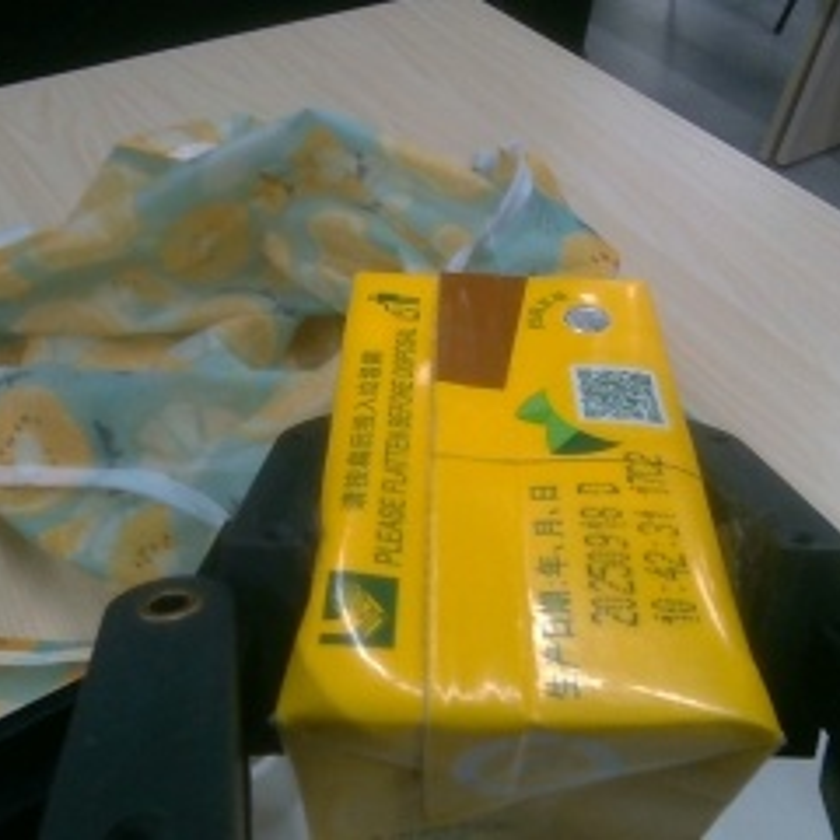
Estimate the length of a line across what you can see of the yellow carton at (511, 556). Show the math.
True size: about 3.8 cm
Opposite edges: (320, 556), (715, 556)
Apparent size = 715 - 320 = 395 px
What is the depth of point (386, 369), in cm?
9.0
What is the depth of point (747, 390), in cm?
33.7
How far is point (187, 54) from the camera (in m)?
0.527
